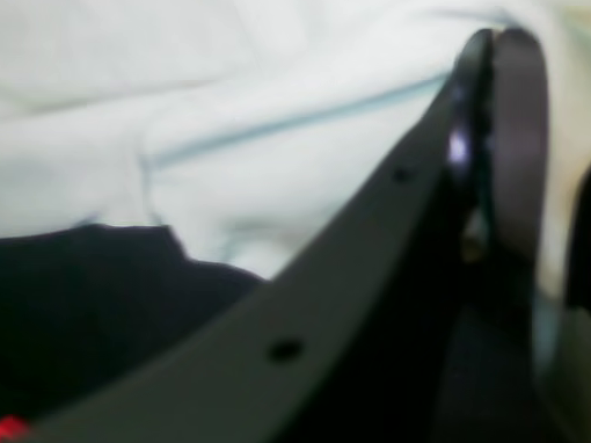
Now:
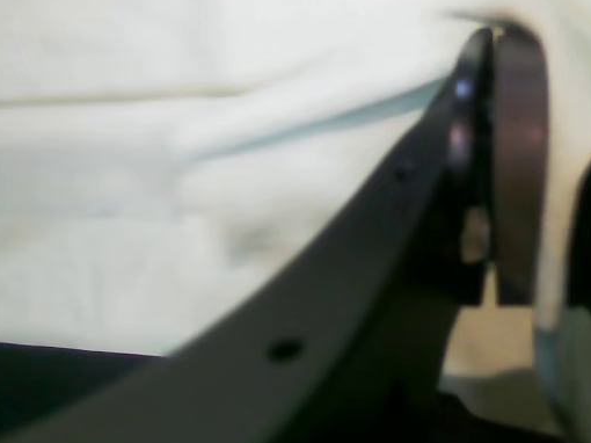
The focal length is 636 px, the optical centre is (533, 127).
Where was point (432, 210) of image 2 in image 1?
on the gripper
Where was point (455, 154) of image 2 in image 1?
on the gripper
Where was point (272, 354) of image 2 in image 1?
on the gripper
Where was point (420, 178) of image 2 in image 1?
on the gripper
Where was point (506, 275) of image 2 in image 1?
on the gripper
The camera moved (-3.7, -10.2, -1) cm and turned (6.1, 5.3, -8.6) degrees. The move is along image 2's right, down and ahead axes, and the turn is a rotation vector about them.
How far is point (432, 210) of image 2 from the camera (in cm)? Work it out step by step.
Match in image 1: it moves with the camera, so can't triangulate
Depth by eye ≈ 8.1 cm
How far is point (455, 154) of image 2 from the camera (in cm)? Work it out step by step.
Match in image 1: it moves with the camera, so can't triangulate
Depth by eye ≈ 9.0 cm
